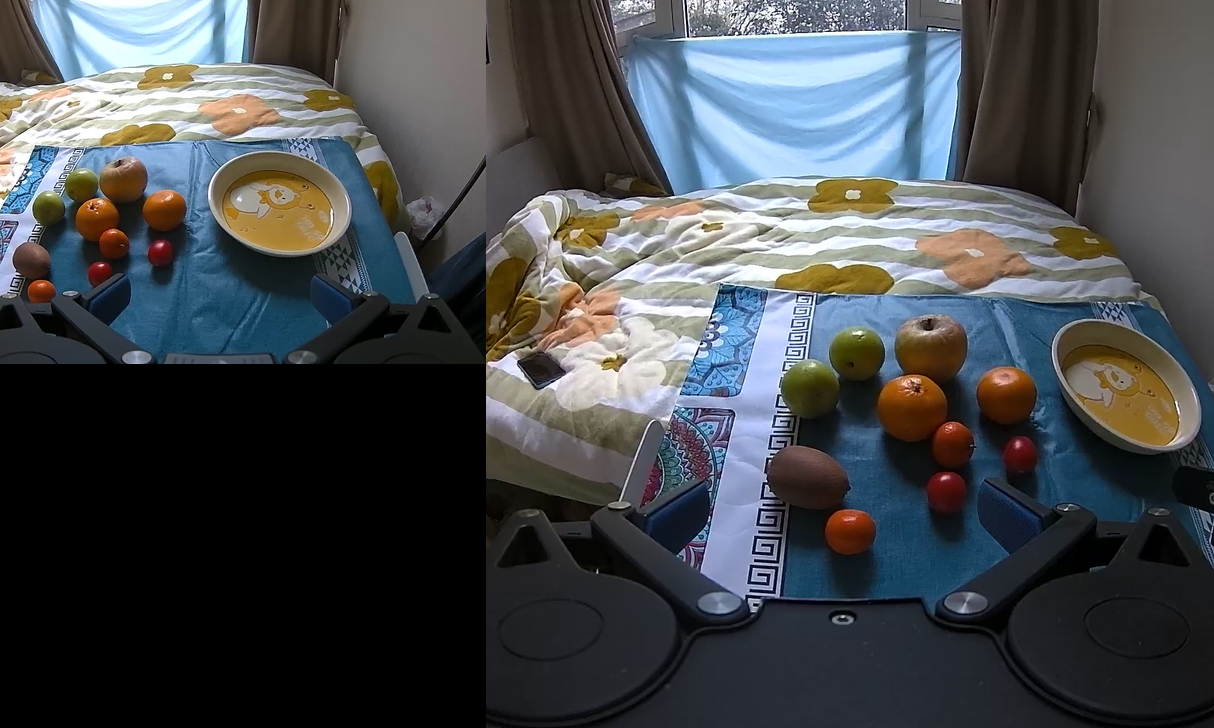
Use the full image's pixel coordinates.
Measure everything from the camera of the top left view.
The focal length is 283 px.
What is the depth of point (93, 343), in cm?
6.1
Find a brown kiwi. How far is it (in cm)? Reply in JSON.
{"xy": [31, 260], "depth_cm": 30.7}
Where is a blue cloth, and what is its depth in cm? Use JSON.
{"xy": [215, 279], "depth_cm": 32.9}
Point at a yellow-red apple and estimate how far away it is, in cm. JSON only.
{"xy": [123, 179], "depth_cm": 38.4}
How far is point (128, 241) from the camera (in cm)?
37.3
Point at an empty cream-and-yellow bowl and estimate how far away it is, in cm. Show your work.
Position in the image: (339, 196)
Endpoints: (208, 186), (350, 222)
Apparent size = sqrt((350 - 208)^2 + (222 - 186)^2) = 146 px
Real size: about 20.1 cm
Distance from the camera = focal length * real size / apparent size = 283 * 20.1 / 146 = 39.0 cm
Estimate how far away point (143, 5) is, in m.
1.292
